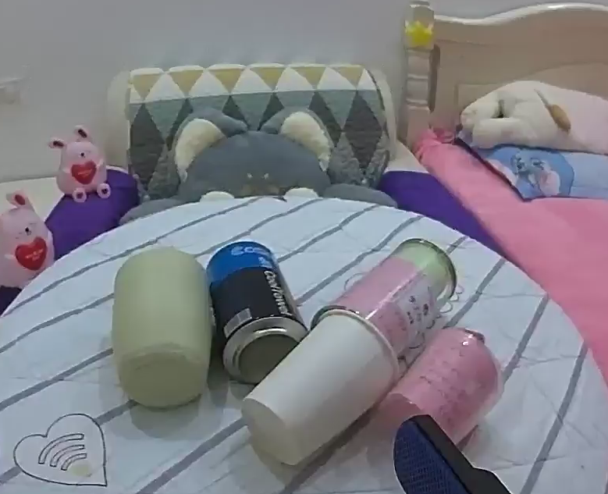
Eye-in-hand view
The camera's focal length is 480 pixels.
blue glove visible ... NO
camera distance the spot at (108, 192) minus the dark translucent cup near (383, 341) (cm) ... not visible
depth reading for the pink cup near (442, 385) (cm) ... 27.9
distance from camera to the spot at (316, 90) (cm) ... 119.8
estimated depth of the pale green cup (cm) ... 29.9
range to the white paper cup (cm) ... 27.6
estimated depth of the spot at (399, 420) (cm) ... 29.0
